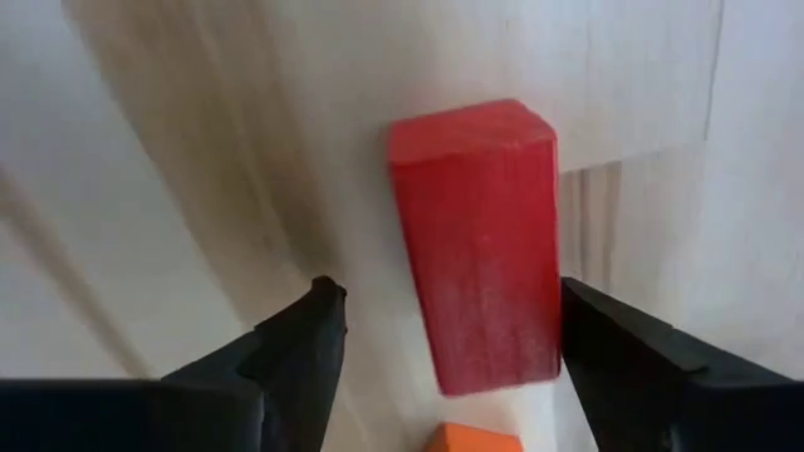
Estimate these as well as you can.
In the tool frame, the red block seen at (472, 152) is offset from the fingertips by 0.0 in right, 1.7 in up and 0.9 in back.
